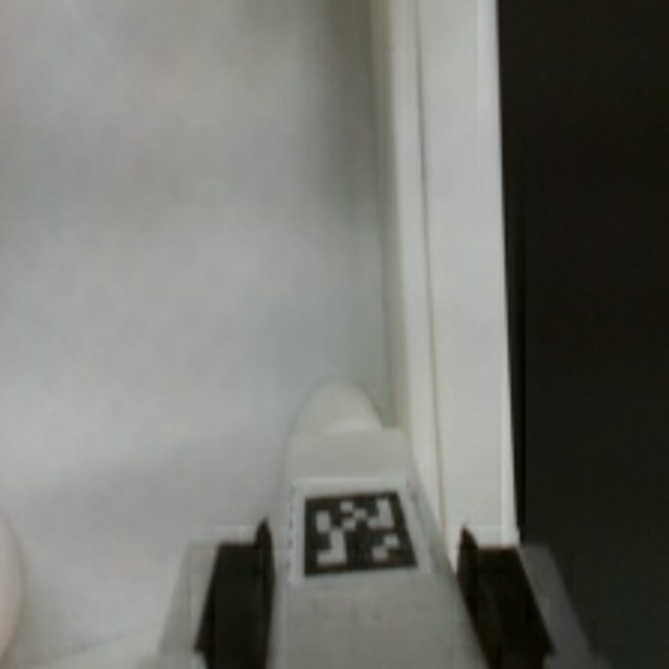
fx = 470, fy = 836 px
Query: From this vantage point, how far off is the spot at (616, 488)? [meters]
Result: 0.169 meters.
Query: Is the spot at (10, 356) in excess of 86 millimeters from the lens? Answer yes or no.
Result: Yes.
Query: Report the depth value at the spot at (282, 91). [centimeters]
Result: 14.0 centimeters.
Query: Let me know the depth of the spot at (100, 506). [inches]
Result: 5.8 inches.
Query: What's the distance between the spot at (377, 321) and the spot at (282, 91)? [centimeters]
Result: 4.9 centimeters.
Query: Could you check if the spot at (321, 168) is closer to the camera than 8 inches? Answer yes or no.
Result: Yes.
